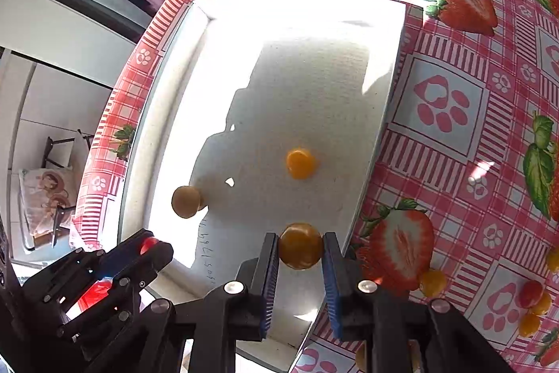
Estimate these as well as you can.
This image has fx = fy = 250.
Which is closer: the table located at (485,186), the tan fruit located at (186,201)?
[1] the tan fruit
[2] the table
2
which is deeper the yellow fruit located at (301,163) or the white tray located at (177,74)
[1] the yellow fruit
[2] the white tray
2
Distance between the orange fruit located at (301,246) and the yellow fruit located at (301,163) please
[1] 12.6 centimeters
[2] 6.9 centimeters
[3] 3.8 centimeters
[4] 22.9 centimeters
2
